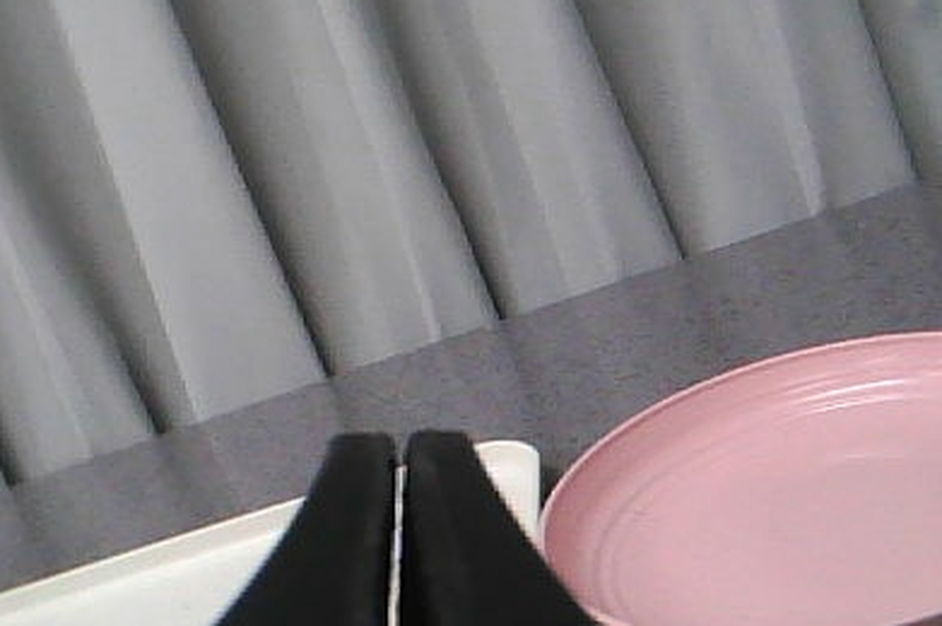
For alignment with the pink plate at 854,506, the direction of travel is right.
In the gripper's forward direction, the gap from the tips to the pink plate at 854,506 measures 0.242 metres.
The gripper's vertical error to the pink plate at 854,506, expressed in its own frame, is 0.165 metres down.
